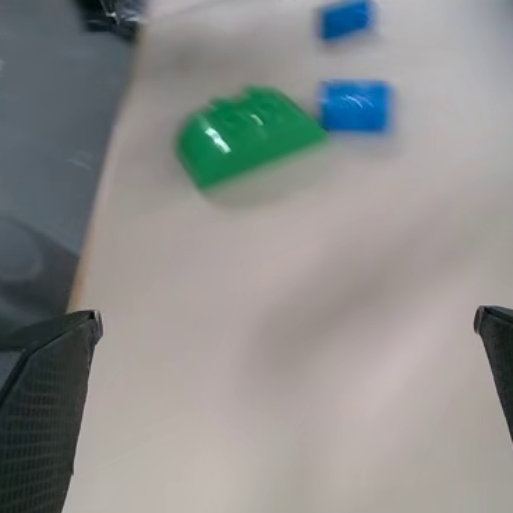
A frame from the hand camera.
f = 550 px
To put a marker next to the green block at pixel (234, 135) on the side farthest from the small blue block at pixel (351, 106), should it go on the right or left of the green block at pixel (234, 135) in the photo?
Answer:
left
If the picture were rotated 90 degrees clockwise, would the small blue block at pixel (351, 106) appear above or below the green block at pixel (234, 135)?
Answer:
below
